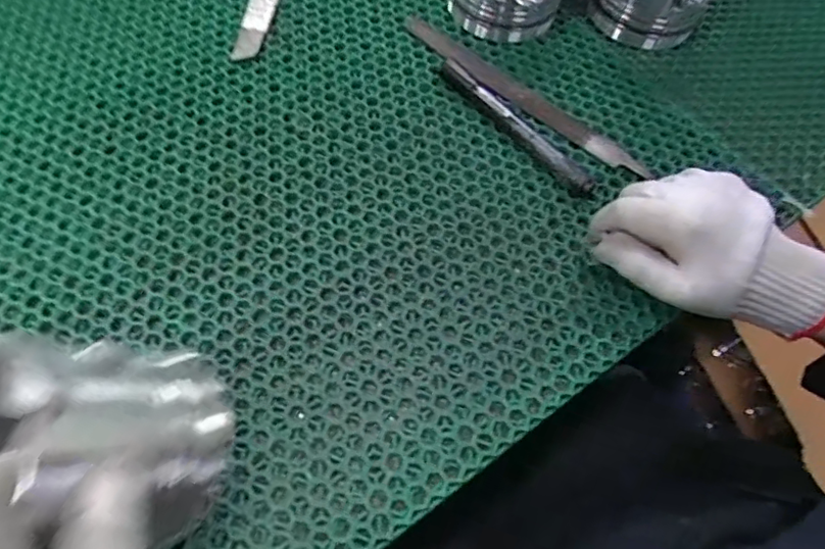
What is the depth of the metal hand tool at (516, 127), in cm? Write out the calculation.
Edge pixels: (441, 63), (590, 193)
Actual span across the view ≈ 14.6 cm
Apparent span = √((590 − 441)² + (193 − 63)²) = 198 px
Focal length ≈ 600 px
Depth = focal length × actual span / apparent span = 600 × 14.6 / 198 = 44.2 cm
